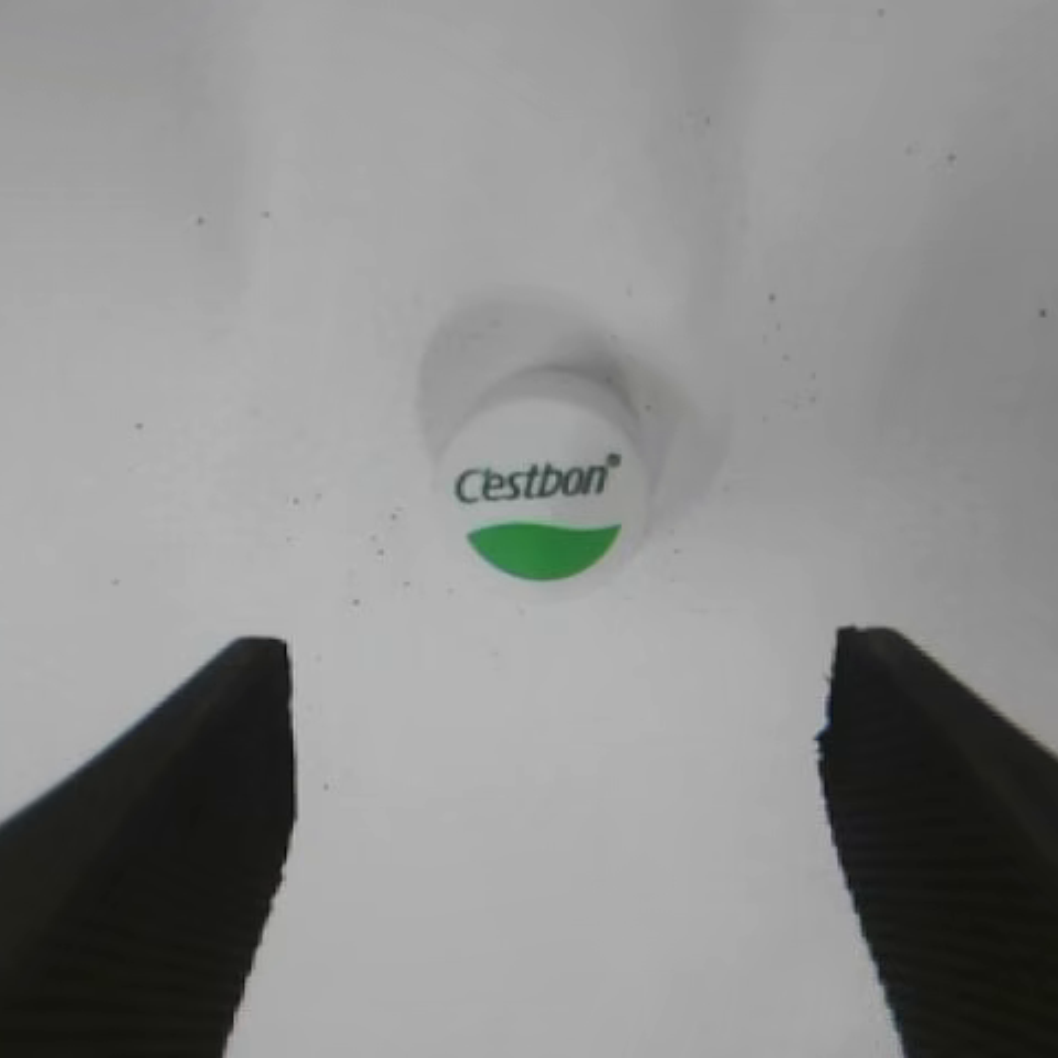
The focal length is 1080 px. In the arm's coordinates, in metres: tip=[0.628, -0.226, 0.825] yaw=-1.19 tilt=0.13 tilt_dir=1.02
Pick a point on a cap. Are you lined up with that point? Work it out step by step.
Cap: at (541, 492)
Where the gripper would land: (575, 606)
Offset right in the picture ≈ -0.004 m
Offset up in the picture ≈ 0.020 m
Picture right, in the arm's axes = (cos(yaw), sin(yaw)) = (cos(-1.19), sin(-1.19)) = (0.372, -0.928)
Picture up, in the arm's axes = (-sin(yaw), cos(yaw)) = (0.928, 0.372)
Move = offset right × picture right + offset up × picture up = -0.004 × (0.372, -0.928) + 0.020 × (0.928, 0.372) = (0.017, 0.011) m
New position = tip + move = (0.628, -0.226) + (0.017, 0.011) = (0.645, -0.215) m
Distance to move = √(0.017² + 0.011²) = 0.02025 m
Lined up (within 0.02 m)? 0.02025 ≥ 0.02, so no
